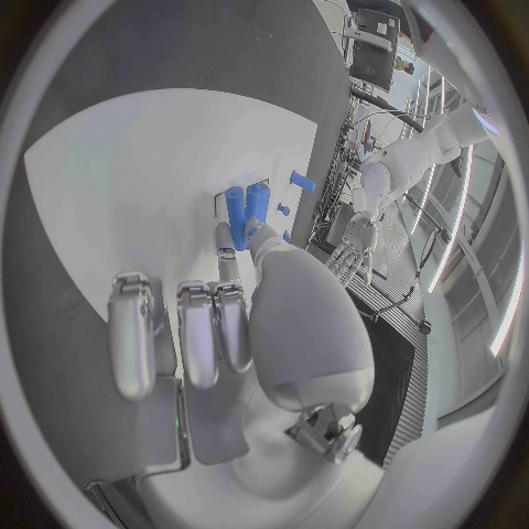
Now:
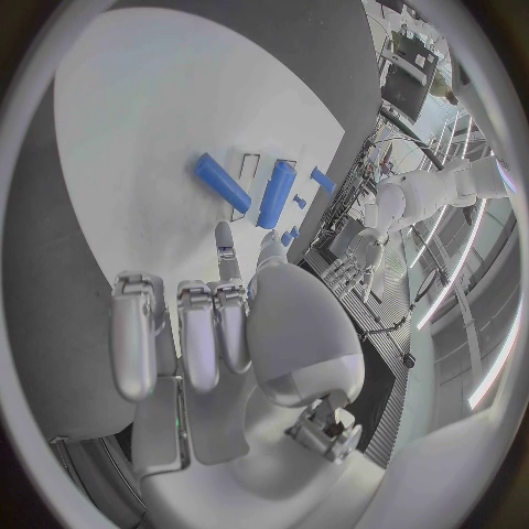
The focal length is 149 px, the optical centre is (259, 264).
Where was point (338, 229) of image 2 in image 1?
[333, 218]
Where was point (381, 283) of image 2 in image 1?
[383, 260]
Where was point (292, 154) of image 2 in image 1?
[264, 173]
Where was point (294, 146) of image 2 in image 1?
[266, 162]
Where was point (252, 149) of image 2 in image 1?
[223, 185]
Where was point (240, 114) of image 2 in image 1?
[203, 158]
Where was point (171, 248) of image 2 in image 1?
[167, 295]
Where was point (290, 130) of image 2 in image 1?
[257, 150]
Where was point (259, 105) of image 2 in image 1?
[220, 142]
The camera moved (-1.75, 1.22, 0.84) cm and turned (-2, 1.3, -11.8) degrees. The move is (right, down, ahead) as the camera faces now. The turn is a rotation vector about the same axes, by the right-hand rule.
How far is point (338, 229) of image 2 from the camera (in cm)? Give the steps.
Same point in image 1: (333, 218)
Lens distortion: too large to triangulate
Estimated depth ≈ 84.0 cm
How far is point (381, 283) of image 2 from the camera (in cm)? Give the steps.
Same point in image 1: (383, 260)
Lens distortion: too large to triangulate
Estimated depth ≈ 65.6 cm
